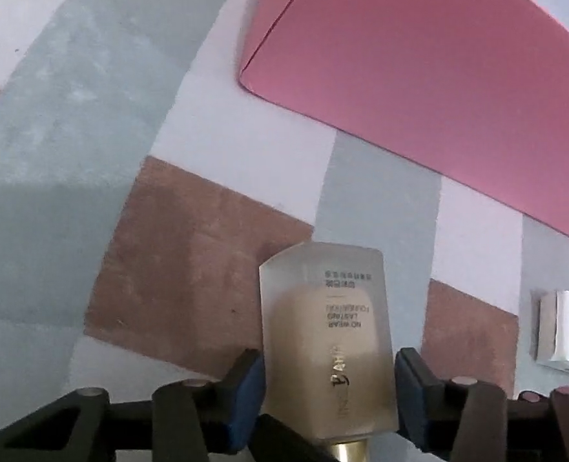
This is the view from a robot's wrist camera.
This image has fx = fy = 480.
[INFO] distance from camera to point (421,259): 0.207 metres
[INFO] measured distance point (441,119) to point (203,160): 0.096 metres
[INFO] camera depth of point (376,411): 0.134 metres
[INFO] depth reading for point (300,199): 0.187 metres
[INFO] distance from camera to point (201,395): 0.100 metres
